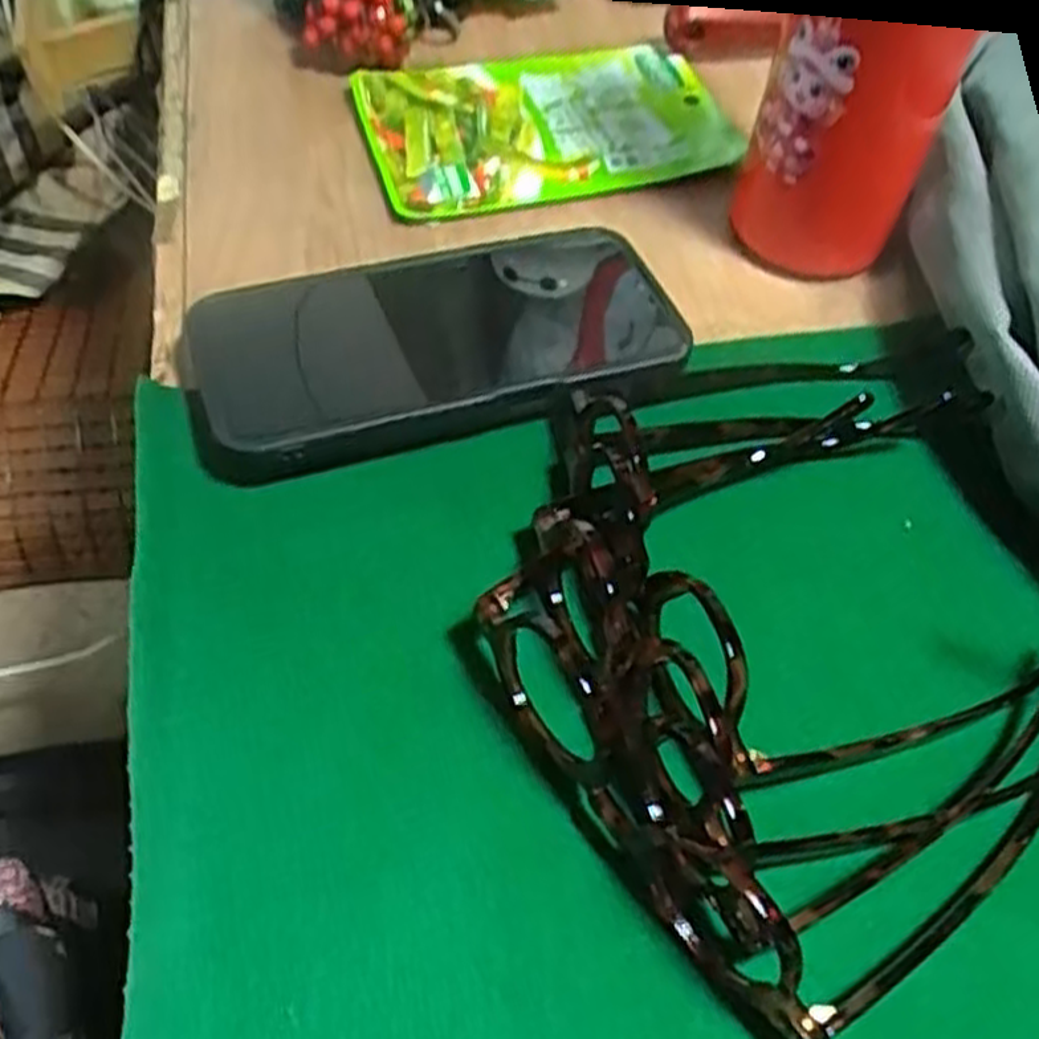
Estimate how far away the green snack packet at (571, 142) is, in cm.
46.9
